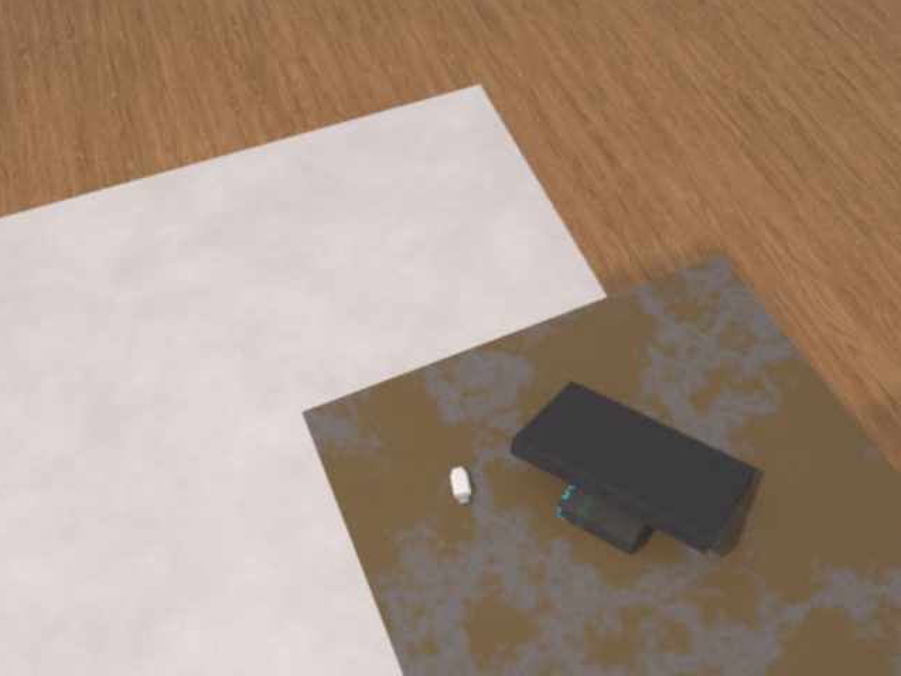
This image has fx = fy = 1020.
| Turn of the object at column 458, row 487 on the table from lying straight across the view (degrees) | 80 |
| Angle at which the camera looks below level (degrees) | 51 |
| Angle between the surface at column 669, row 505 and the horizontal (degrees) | 18 |
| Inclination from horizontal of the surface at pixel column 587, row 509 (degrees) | 1 |
